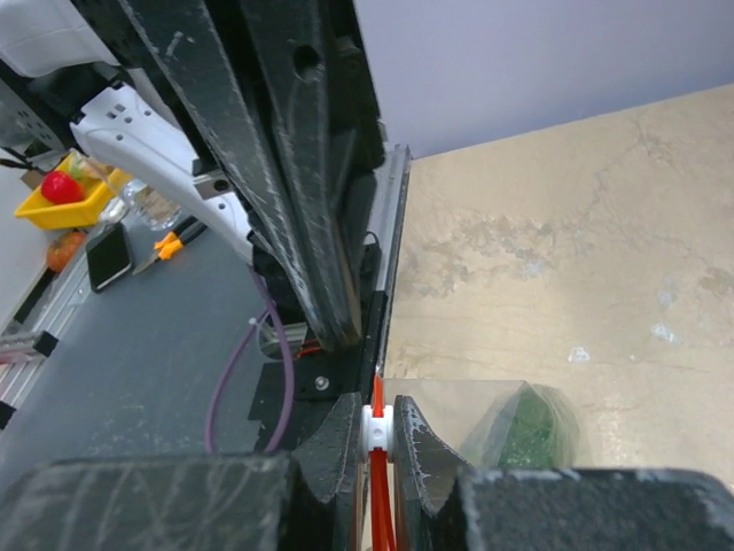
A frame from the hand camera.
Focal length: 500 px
### Can you tell how far the surface at <93, 260> is from the camera?
(1) 482 millimetres (2) 841 millimetres
2

### Quick one: depth of the surface at <688, 215>?
(1) 64 millimetres (2) 461 millimetres (3) 124 millimetres (4) 239 millimetres
2

### What's the range from the camera to the surface at <166, 55>?
(1) 94 millimetres (2) 137 millimetres
2

### Does the camera see the surface at <341, 478> at a greater distance than the surface at <242, 378>?
(1) Yes (2) No
2

### Estimate the distance from the camera to the surface at <498, 357>.
(1) 445 millimetres (2) 190 millimetres (3) 291 millimetres
1

### Report the depth value at the surface at <520, 114>.
(1) 233 millimetres (2) 647 millimetres (3) 389 millimetres
2

